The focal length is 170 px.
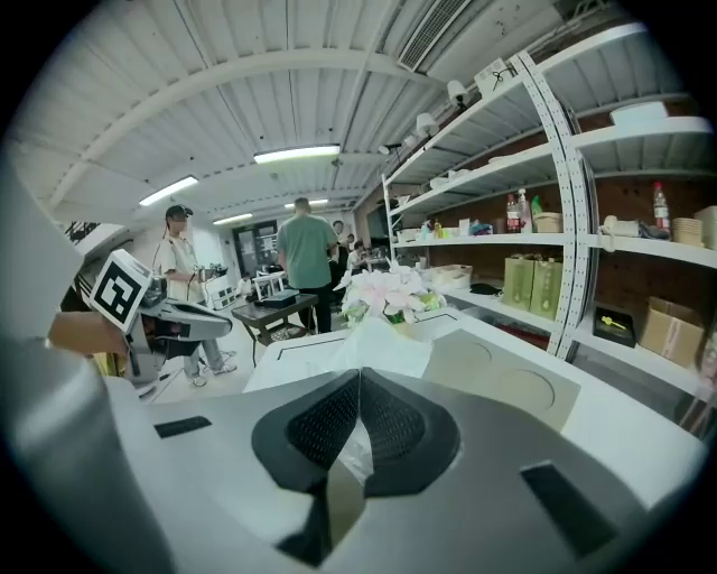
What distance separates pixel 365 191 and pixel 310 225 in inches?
143.50

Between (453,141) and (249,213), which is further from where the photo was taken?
(249,213)

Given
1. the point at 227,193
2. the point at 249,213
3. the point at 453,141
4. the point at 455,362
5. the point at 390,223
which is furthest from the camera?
the point at 249,213

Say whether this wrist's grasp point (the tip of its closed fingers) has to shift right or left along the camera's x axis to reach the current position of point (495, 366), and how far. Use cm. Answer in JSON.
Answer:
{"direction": "right", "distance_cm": 20.8}

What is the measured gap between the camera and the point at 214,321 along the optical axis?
190mm

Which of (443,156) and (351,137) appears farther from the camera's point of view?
(351,137)

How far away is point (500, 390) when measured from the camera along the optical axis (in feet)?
0.508

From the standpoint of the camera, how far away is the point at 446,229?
4.244ft

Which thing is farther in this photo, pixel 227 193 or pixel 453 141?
pixel 227 193

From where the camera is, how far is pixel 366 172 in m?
3.647

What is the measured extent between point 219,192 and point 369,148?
3406mm

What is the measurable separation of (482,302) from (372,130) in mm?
2848

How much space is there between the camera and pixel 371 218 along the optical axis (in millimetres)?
3147

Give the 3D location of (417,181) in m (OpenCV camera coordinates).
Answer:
(0.778, -1.419, 1.983)

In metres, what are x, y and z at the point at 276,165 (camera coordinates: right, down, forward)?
(-1.558, -2.305, 2.613)

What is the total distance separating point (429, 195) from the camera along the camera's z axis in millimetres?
1306

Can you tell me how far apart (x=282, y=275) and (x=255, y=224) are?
9.490 feet

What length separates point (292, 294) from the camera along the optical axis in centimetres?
140.5

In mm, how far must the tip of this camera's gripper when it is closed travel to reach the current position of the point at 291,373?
285

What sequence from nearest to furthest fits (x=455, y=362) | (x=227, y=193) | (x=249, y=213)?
(x=455, y=362), (x=227, y=193), (x=249, y=213)

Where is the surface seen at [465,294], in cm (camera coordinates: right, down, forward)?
(80.3, 5.1, 115.9)

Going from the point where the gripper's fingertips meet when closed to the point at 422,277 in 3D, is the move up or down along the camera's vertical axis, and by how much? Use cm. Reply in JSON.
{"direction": "up", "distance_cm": 15.7}

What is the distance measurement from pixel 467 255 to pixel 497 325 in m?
0.856

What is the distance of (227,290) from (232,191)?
2.952 meters

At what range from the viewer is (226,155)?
6.101 feet

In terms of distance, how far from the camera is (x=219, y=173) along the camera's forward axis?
2234 mm

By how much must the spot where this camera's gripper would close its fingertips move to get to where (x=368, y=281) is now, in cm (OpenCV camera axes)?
(2.4, -6.3, 20.4)
